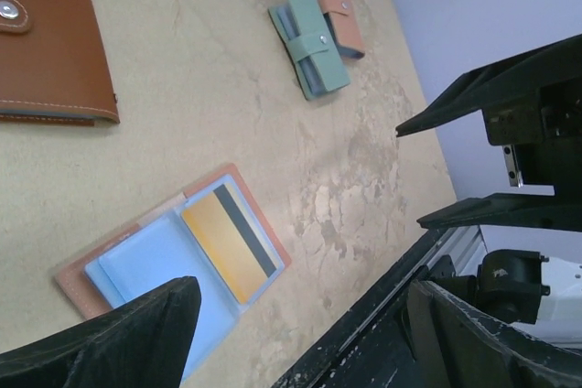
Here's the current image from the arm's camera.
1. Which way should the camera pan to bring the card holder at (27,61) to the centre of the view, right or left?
left
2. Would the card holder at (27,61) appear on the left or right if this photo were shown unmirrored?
left
